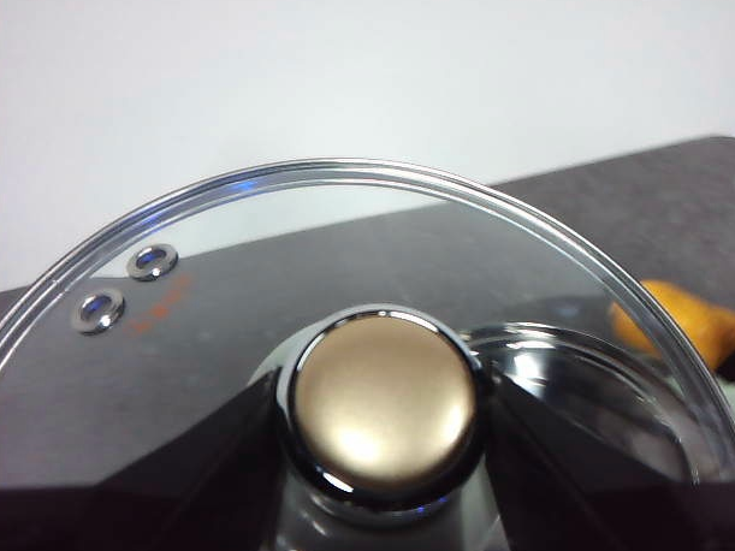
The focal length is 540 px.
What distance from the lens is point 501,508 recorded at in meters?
0.11

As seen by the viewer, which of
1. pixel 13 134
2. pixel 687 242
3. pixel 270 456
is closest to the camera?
pixel 270 456

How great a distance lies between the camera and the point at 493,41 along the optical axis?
0.77 m

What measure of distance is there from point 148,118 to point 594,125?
0.68 metres

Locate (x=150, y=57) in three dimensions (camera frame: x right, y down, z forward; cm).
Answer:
(-26.3, -26.6, 67.2)

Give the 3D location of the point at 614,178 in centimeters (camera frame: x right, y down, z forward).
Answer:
(41.0, -16.1, 89.9)

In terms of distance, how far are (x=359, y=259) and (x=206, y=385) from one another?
267mm

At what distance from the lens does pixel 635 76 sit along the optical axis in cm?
85.8

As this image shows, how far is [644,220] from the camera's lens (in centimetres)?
79.6

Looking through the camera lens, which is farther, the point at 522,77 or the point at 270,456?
the point at 522,77

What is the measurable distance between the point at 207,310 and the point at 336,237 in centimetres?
24.3

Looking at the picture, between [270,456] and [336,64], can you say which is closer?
[270,456]

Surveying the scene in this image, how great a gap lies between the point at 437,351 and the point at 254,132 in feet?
2.30

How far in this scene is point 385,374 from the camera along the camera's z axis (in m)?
0.11

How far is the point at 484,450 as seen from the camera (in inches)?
4.35

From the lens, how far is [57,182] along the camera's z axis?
2.392 ft

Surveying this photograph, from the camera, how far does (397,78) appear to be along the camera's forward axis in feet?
2.51

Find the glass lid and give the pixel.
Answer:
[289, 221]
